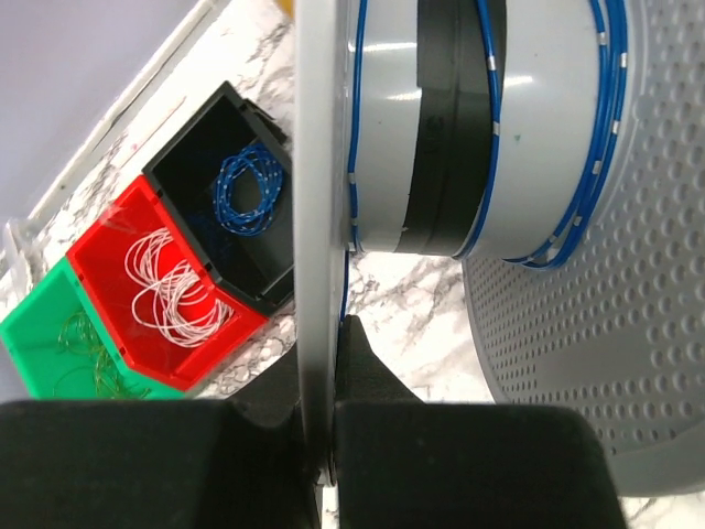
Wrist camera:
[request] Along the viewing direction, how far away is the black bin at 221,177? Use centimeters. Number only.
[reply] 45.8
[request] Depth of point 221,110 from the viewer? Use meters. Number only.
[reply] 0.398
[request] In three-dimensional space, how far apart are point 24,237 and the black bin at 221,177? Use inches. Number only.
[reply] 12.4
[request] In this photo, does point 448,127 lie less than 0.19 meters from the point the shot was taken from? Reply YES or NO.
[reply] YES
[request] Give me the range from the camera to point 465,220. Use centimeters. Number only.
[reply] 11.2
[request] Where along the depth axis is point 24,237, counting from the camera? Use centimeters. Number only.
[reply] 56.0
